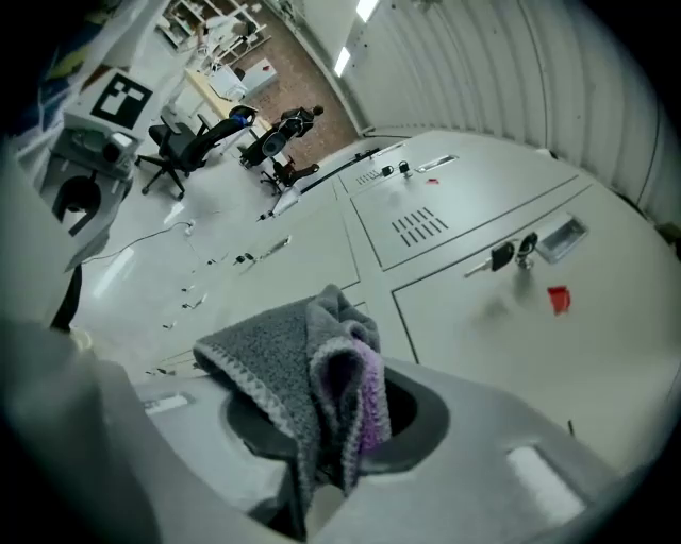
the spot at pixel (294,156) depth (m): 3.75
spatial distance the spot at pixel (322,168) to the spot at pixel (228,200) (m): 2.58
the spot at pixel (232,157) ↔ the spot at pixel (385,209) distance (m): 3.38
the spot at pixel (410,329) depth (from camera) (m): 0.14
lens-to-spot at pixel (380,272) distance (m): 0.20
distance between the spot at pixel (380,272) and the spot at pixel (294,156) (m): 4.96
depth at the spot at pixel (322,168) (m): 3.53
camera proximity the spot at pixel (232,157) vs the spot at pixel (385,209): spot at pixel (385,209)
